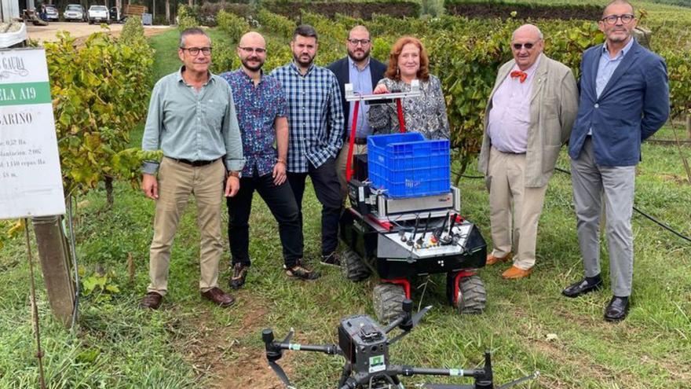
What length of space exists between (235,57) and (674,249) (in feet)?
28.1

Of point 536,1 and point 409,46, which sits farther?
point 536,1

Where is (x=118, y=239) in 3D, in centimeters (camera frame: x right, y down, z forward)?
(-212, 42, 595)

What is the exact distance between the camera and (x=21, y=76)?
10.4ft

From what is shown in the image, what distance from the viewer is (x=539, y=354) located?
12.7ft

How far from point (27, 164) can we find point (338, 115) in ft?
8.34

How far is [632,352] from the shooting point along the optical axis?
13.0 ft

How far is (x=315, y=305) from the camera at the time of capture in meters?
4.73

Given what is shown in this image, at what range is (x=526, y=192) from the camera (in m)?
5.02

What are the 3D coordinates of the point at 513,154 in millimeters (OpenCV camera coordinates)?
(1334, -317, 5039)

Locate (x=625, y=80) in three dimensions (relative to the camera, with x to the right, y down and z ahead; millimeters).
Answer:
(1835, -746, 4172)

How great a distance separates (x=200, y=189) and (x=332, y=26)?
29889mm

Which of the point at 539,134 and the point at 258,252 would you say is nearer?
the point at 539,134

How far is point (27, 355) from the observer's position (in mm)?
3521

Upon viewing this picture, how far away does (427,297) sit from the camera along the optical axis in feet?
15.6

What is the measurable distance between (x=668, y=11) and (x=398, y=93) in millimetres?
58496

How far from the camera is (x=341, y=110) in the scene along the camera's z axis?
520cm

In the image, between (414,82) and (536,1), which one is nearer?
(414,82)

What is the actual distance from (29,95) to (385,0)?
48484mm

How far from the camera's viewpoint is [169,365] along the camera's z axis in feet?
12.5

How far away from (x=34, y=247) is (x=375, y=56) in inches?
225

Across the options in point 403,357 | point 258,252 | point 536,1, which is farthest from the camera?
point 536,1

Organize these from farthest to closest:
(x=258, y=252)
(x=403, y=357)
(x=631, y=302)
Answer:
1. (x=258, y=252)
2. (x=631, y=302)
3. (x=403, y=357)
